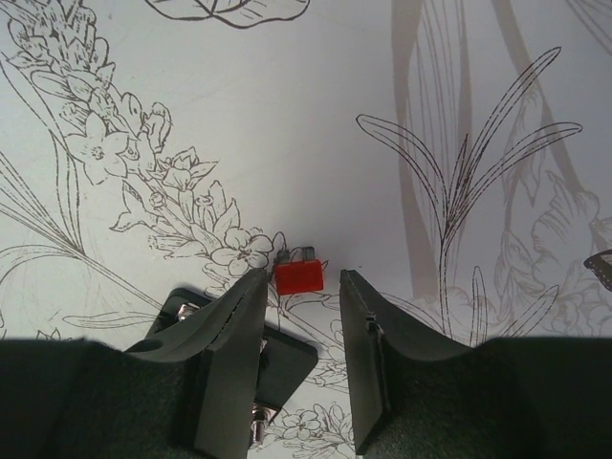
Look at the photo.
What's the range from the camera to the spot at pixel x=189, y=151? 13.0 centimetres
Between the spot at pixel x=207, y=120 and the spot at pixel x=490, y=336, which is at greater depth? the spot at pixel x=490, y=336
Need to know the nearer one: the spot at pixel x=455, y=261 or the spot at pixel x=503, y=40. the spot at pixel x=503, y=40
If I'm looking through this camera, how far away is the spot at pixel x=465, y=96? 13.0 centimetres
Could you estimate how far the spot at pixel x=562, y=138 is from the camera? 13.9 centimetres
The spot at pixel x=465, y=96 from the spot at pixel x=189, y=151, distance? 9.8 centimetres
